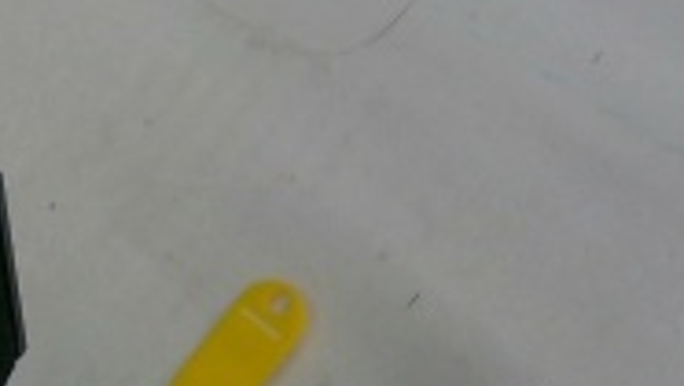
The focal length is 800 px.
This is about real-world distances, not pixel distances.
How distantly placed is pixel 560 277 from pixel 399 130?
6.0 cm

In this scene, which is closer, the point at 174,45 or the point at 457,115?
the point at 457,115

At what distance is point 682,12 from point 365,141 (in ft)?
0.32

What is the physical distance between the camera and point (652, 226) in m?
0.21

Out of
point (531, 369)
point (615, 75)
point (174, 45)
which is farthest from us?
point (174, 45)

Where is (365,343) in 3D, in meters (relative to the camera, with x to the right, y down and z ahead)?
(0.006, 0.040, 0.213)

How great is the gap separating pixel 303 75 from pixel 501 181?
0.07 m

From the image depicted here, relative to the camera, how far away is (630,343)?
20.5cm

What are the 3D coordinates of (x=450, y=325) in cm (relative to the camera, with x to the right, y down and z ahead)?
(2.8, 3.4, 21.1)

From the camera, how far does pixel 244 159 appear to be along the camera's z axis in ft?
0.77

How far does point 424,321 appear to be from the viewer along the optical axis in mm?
213

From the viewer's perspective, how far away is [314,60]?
0.24m

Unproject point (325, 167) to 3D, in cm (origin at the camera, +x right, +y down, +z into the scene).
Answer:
(-0.5, -0.8, 23.1)

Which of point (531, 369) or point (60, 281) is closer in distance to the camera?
point (531, 369)

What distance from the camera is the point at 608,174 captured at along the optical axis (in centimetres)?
22.0

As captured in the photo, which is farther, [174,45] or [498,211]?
[174,45]

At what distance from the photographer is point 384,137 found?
232mm

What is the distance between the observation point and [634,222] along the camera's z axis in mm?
215

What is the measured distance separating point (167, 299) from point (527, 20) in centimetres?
13.3

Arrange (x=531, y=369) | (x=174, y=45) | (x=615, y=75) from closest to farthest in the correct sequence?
(x=531, y=369) < (x=615, y=75) < (x=174, y=45)

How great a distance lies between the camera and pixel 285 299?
0.717 feet

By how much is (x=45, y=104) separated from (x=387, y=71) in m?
0.11

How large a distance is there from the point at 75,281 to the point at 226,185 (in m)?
0.05
